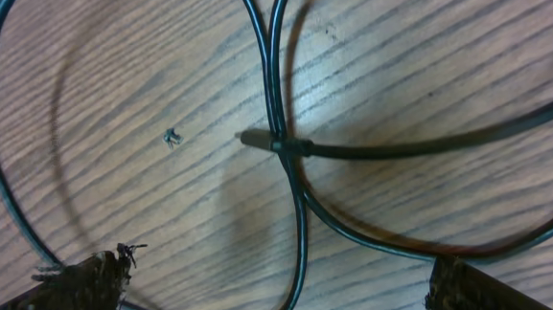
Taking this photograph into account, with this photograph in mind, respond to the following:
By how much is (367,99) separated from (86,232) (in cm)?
17.5

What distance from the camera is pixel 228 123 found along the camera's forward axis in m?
0.160

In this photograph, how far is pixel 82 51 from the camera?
6.74 inches

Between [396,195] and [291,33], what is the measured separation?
0.092 m

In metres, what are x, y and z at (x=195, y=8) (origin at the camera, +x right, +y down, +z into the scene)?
(-0.040, -0.074, 0.156)

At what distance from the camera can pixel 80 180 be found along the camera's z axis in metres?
0.181

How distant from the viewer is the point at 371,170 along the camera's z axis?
0.487ft

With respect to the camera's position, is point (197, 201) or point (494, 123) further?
point (197, 201)

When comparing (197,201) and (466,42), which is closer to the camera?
(466,42)

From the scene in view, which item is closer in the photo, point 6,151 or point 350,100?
point 350,100

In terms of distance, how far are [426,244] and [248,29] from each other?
0.135 m

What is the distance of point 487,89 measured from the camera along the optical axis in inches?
5.31

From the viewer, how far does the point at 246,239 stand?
0.165 meters

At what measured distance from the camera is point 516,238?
139 millimetres

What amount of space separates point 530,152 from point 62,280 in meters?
0.175

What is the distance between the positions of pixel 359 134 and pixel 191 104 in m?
0.087

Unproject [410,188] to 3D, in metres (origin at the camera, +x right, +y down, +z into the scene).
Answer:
(0.064, 0.016, 0.146)

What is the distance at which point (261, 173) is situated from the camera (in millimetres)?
159

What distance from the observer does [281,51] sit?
0.150m

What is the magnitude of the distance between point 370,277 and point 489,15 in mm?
132

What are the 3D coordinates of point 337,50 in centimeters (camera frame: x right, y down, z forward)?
(2.9, -4.9, 14.5)
